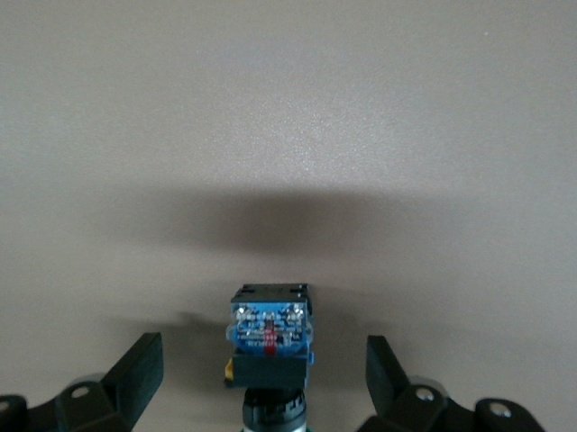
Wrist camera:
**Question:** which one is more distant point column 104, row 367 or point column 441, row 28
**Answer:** point column 104, row 367

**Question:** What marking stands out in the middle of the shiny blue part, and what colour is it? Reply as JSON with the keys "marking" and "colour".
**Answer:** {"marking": "stripe", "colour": "red"}

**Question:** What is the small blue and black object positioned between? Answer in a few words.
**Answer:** two black gripper fingers

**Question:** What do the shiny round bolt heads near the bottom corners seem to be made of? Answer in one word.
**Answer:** metal

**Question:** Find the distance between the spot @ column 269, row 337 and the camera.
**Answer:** 14.7 centimeters

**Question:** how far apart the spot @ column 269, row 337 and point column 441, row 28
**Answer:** 15.8 centimeters

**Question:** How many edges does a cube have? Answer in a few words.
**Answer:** twelve edges

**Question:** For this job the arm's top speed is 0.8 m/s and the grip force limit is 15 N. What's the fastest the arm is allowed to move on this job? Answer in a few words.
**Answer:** 0.8 m/s

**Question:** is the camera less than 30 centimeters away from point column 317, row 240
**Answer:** yes

